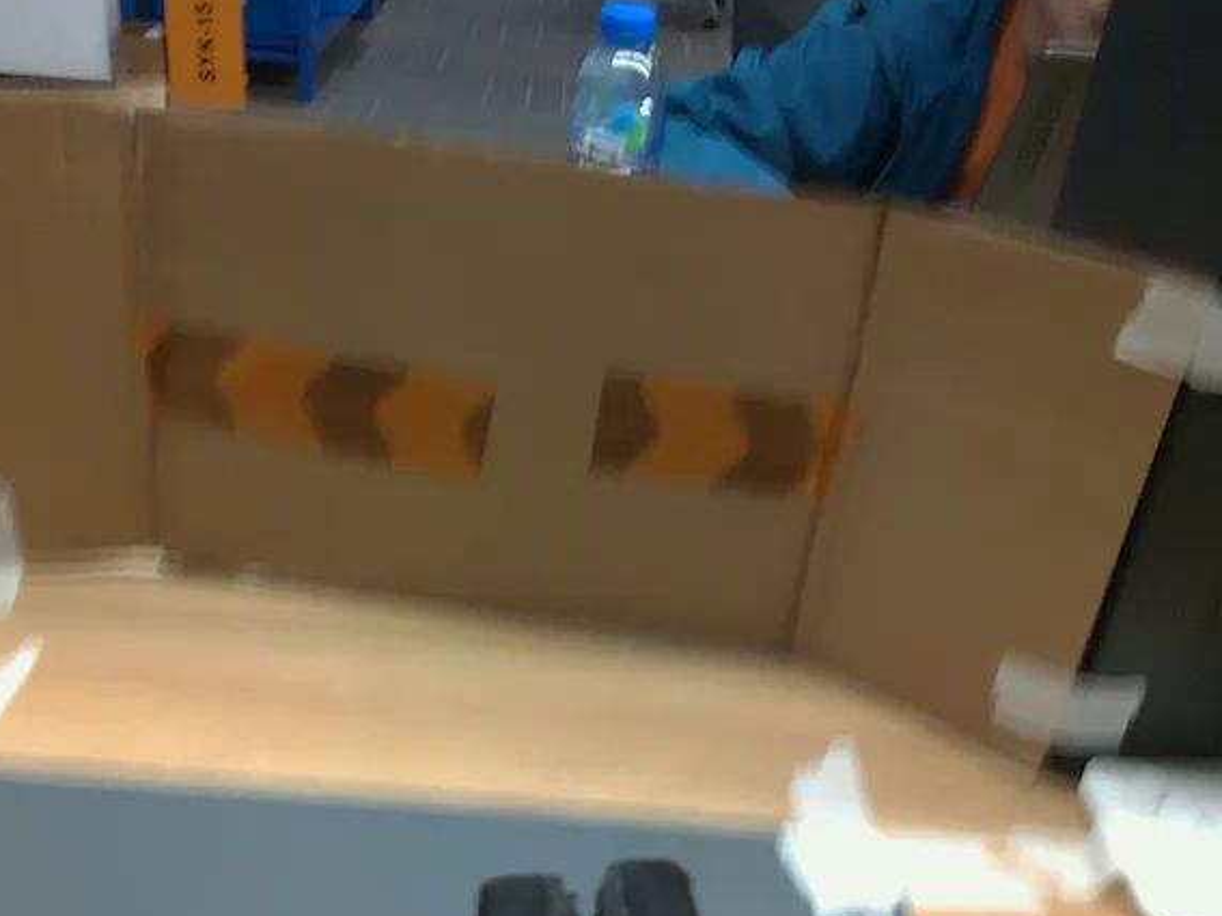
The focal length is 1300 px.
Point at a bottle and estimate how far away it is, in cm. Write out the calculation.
Position in the image: (617, 82)
Edges: (578, 76), (659, 90)
Size in pixels = √((659 − 578)² + (90 − 76)²) = 82 px
True size ≈ 6.3 cm
Distance = focal length × true size ÷ size in pixels = 1300 × 6.3 ÷ 82 = 99.9 cm
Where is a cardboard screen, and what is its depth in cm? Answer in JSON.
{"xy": [492, 438], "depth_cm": 59.6}
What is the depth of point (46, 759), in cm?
51.4
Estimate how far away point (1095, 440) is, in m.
0.505
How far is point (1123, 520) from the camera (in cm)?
50.6
